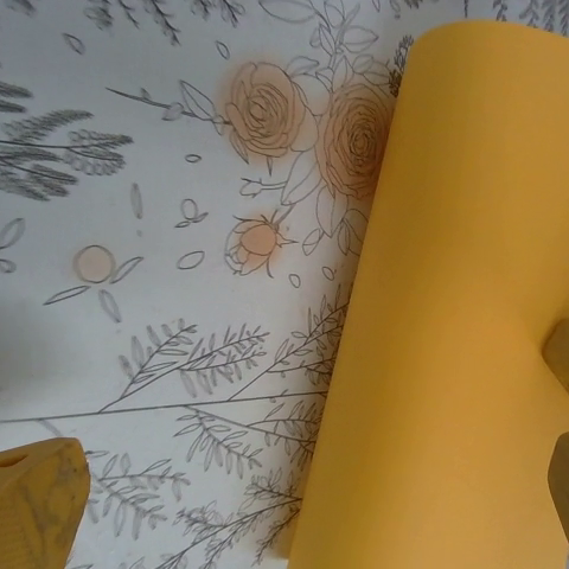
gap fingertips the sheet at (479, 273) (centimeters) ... 8.0
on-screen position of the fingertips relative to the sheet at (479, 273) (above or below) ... below
